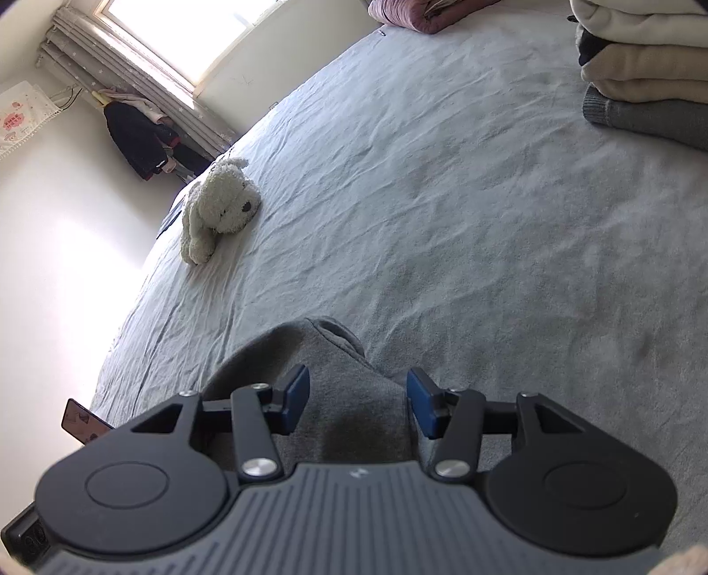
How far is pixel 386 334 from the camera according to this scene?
0.238 meters

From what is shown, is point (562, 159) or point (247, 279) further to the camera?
point (247, 279)

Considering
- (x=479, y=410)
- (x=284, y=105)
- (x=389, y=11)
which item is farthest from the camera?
(x=284, y=105)

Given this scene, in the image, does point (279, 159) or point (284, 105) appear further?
point (284, 105)

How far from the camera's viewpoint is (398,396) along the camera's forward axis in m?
0.171

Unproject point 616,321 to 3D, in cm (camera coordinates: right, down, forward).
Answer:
(14.1, 1.5, 13.7)

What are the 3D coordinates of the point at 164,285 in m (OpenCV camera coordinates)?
(-0.554, -0.024, 0.837)

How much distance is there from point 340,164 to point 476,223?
0.282 m

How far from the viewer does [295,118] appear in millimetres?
858

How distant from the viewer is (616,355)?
0.421 feet

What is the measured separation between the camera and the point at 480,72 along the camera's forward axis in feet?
1.162

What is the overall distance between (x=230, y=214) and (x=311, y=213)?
0.777 feet

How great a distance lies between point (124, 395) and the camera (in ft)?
2.097

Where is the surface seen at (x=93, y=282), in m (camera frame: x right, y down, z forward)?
(-1.670, -0.066, 1.593)

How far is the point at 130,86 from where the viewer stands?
175.6 cm

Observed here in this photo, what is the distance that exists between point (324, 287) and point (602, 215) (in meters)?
0.255

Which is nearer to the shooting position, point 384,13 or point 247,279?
point 247,279

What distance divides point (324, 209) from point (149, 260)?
4.352 feet

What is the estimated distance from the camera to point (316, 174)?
504 mm

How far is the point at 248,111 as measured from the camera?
224.3 centimetres

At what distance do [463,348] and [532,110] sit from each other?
0.829 ft

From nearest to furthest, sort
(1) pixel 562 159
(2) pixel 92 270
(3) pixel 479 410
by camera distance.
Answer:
(3) pixel 479 410, (1) pixel 562 159, (2) pixel 92 270

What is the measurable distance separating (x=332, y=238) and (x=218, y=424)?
0.295 meters
